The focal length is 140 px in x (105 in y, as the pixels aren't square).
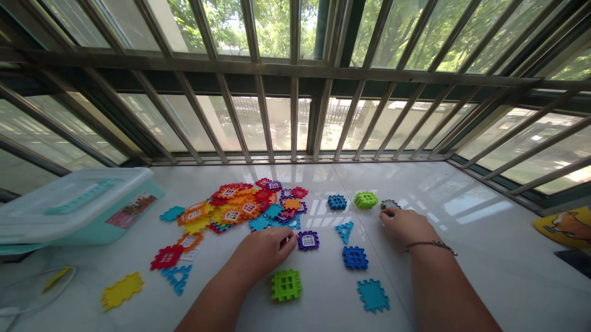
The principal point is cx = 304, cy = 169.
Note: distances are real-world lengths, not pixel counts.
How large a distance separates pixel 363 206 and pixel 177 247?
0.508m

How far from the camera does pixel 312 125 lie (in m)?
0.578

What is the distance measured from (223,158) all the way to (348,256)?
61.3 cm

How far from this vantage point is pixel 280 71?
37.5cm

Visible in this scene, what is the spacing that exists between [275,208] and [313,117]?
455 millimetres

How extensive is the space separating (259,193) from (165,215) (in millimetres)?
263

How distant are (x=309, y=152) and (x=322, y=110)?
263mm

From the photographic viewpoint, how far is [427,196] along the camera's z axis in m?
0.924

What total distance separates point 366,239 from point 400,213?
0.127 meters

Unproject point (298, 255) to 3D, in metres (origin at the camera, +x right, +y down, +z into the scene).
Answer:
(-0.014, 0.273, 0.341)

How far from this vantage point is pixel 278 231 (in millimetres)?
292

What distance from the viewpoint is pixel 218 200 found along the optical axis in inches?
17.15

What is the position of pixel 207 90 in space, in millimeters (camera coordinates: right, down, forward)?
(-411, -439, 604)

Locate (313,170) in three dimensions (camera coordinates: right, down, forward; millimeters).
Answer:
(57, 18, 887)

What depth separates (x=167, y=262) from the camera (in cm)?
31.5

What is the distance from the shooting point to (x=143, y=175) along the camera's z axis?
0.387 m

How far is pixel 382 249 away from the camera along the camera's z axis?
1.176 feet

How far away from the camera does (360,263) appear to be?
322 mm
